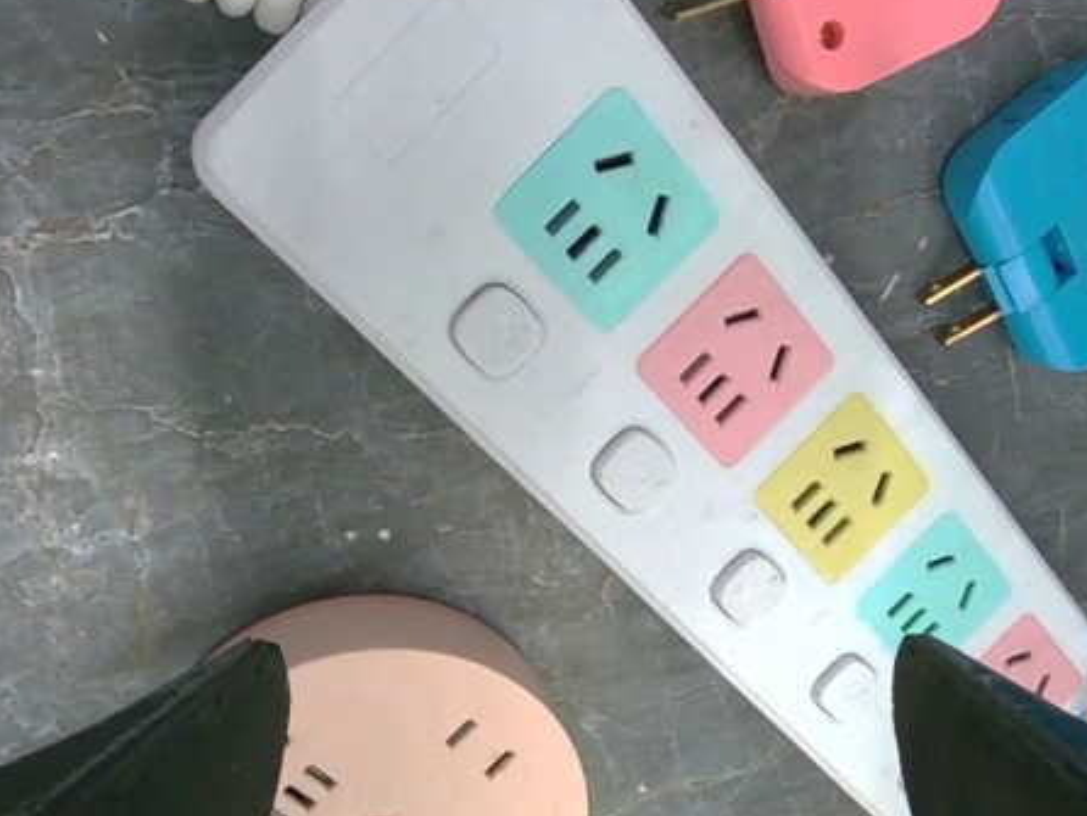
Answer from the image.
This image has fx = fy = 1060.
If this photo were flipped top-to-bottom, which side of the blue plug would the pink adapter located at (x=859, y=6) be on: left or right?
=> left
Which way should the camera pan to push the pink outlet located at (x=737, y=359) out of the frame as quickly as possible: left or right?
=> left
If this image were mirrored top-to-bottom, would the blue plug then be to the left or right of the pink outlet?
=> right
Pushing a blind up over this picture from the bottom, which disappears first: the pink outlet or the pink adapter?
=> the pink outlet
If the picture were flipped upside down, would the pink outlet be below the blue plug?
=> no
